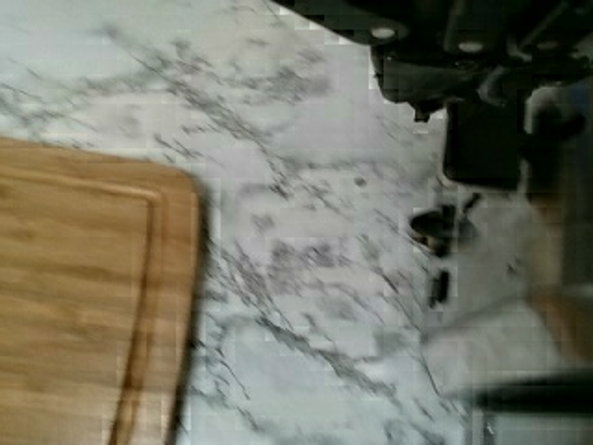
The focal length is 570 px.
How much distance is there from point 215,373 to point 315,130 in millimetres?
157

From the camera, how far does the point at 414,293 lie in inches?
12.97

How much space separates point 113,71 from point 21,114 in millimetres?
60

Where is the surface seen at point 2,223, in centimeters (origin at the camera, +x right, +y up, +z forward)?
(-15.5, 0.0, 31.7)

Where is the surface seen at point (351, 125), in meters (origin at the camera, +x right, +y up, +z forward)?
(0.035, 0.062, 0.363)

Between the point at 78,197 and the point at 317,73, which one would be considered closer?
the point at 78,197

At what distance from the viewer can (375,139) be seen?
0.360 metres

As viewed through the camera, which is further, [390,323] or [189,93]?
[189,93]

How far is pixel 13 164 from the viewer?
1.075 ft

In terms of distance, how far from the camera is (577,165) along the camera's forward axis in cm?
16.9

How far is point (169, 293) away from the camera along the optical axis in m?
0.307

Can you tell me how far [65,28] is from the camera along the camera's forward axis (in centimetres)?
38.1

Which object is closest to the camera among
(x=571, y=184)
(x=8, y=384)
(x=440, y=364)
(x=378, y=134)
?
(x=571, y=184)

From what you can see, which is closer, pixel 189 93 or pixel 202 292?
pixel 202 292

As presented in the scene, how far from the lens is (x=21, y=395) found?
0.948 feet

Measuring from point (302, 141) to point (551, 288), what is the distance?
21.7cm

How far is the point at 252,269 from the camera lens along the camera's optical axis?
1.088 ft

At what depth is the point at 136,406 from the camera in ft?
0.947

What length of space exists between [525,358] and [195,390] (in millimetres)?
184

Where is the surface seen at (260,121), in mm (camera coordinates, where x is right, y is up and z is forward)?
(-23, 64, 362)

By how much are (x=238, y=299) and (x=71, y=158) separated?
4.77 inches

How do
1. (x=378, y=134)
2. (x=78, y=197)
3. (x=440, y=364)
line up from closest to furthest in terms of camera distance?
1. (x=440, y=364)
2. (x=78, y=197)
3. (x=378, y=134)

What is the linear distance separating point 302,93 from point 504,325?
0.224 meters
